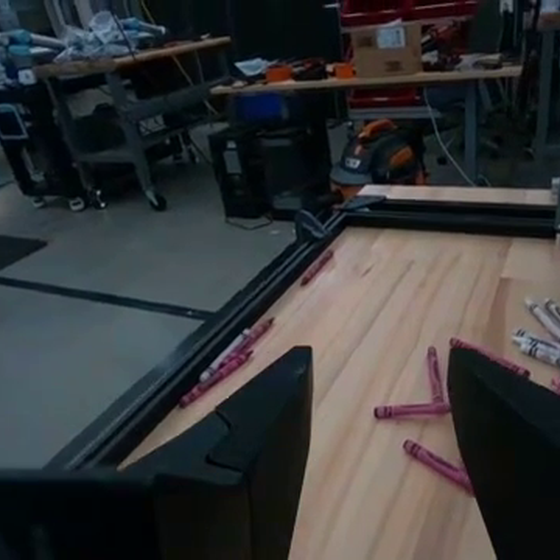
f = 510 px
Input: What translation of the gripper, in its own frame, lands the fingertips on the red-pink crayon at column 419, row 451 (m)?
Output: right by 0.046, then down by 0.195, then forward by 0.219
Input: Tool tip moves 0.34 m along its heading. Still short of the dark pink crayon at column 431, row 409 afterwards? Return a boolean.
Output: False
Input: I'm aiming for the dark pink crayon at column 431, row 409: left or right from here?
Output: right
